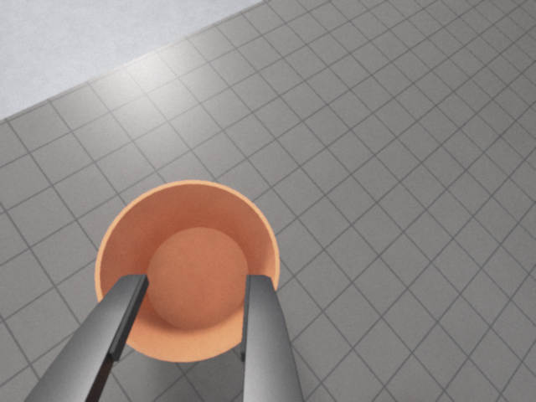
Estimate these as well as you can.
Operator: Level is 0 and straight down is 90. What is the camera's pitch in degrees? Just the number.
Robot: 69
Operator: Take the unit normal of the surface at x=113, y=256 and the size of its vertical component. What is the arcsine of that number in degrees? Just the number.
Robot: 5
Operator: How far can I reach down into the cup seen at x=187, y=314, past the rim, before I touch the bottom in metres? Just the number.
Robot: 0.061
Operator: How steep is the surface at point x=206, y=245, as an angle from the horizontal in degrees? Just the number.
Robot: 0
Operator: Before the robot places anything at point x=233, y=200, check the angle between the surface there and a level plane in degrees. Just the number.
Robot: 86
